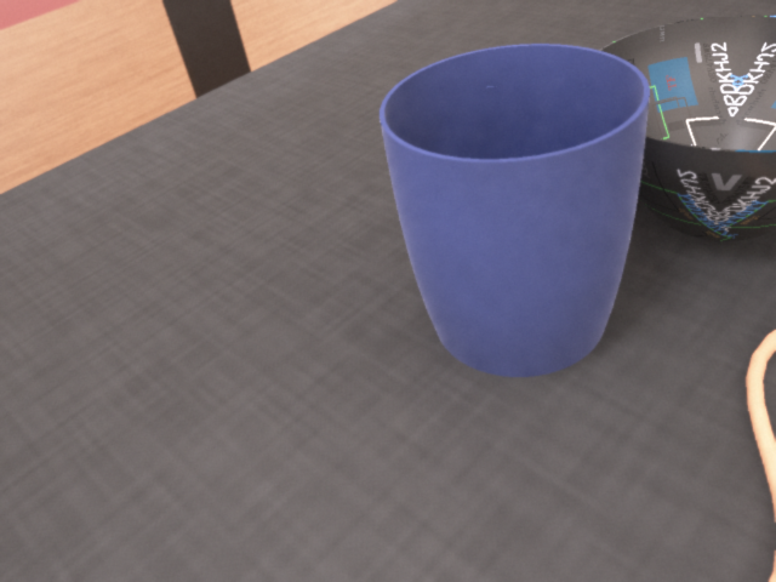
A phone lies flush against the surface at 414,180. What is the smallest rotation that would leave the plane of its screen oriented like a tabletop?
90°

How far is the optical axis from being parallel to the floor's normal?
51°

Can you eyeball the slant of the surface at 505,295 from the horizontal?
86°

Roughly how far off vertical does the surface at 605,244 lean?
3°

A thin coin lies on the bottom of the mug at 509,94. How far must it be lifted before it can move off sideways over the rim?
8.0 cm

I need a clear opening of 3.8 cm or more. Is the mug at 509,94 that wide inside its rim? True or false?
true

